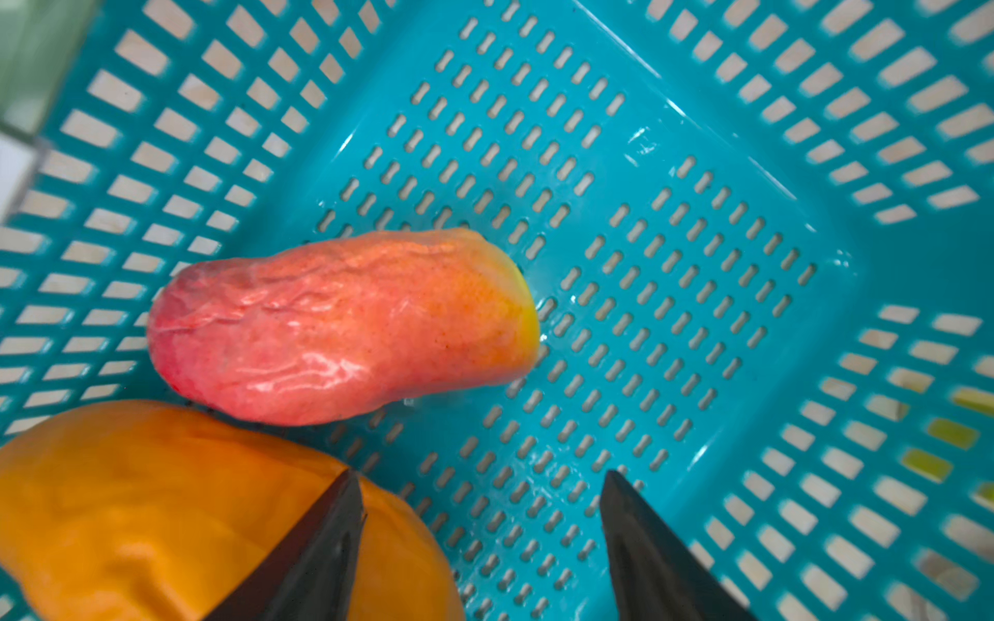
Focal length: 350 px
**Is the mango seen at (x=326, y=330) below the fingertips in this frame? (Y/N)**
N

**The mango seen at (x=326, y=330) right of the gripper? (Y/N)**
N

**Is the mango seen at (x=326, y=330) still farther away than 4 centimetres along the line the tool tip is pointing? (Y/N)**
N

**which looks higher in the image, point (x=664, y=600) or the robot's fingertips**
the robot's fingertips

